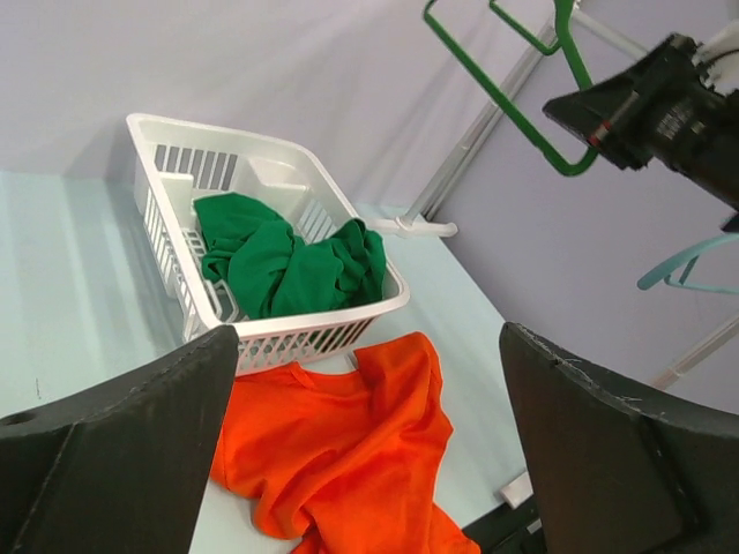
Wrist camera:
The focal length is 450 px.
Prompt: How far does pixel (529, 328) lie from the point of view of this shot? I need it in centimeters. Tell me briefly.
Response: Roughly 104.0 centimetres from the viewpoint.

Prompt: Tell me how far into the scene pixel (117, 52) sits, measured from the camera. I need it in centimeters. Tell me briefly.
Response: Roughly 61.5 centimetres.

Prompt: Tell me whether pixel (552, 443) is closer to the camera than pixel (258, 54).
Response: yes

